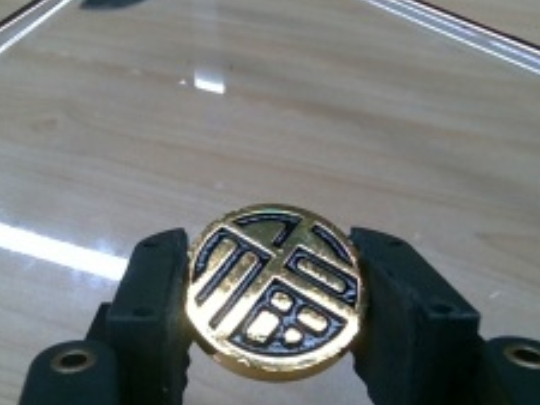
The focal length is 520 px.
Could you tell me the width of the round gold medallion located at [274, 298]? Answer: I'd say 2.9 cm.
